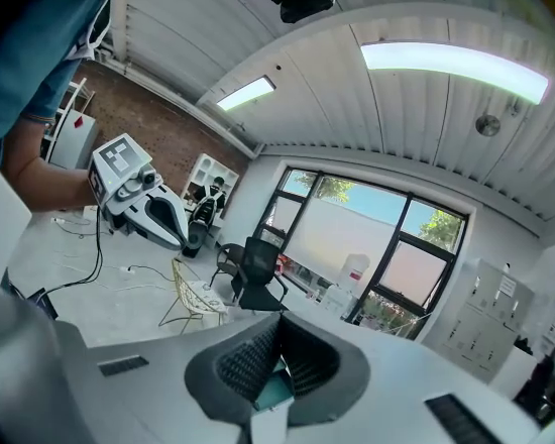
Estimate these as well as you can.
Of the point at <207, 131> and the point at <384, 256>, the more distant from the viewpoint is the point at <207, 131>.
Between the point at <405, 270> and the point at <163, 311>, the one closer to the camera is the point at <163, 311>.
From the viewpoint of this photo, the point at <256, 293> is 1.84 m away.
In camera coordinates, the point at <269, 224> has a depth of 3.99 m.
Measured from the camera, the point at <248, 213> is 4.04 m away.
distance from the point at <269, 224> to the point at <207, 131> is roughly 2.97 m
